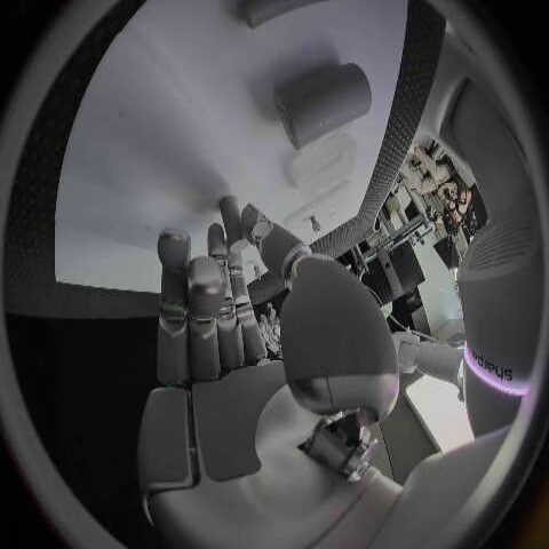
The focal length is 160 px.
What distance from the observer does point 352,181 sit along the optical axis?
0.199m

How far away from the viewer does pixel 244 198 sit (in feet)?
0.484

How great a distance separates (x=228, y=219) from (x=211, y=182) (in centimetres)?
2.9

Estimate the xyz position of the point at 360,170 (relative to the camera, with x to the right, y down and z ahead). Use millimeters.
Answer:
(131, -120, 183)

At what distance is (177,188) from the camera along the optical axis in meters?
0.099

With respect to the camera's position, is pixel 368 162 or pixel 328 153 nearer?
pixel 328 153

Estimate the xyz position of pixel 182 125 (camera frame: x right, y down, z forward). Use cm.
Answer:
(-5.3, -7.1, 6.6)

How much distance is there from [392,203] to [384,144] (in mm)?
1291

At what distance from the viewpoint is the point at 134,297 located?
0.185 m

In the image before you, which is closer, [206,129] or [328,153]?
[206,129]

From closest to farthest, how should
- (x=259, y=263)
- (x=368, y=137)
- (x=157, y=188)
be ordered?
(x=157, y=188)
(x=368, y=137)
(x=259, y=263)

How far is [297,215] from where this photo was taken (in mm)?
216

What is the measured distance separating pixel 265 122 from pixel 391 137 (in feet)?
0.630

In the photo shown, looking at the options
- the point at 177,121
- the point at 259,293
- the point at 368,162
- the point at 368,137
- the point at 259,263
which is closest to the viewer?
the point at 177,121

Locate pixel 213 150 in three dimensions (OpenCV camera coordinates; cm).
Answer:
(-4.0, -7.0, 9.1)

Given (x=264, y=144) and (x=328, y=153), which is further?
(x=328, y=153)

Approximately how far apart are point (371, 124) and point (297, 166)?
9.4cm

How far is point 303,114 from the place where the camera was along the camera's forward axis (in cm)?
6.7

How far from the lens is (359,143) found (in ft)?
0.445

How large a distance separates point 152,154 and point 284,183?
0.124 meters

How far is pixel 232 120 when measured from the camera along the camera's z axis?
0.262 ft

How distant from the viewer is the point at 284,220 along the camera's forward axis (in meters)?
0.219
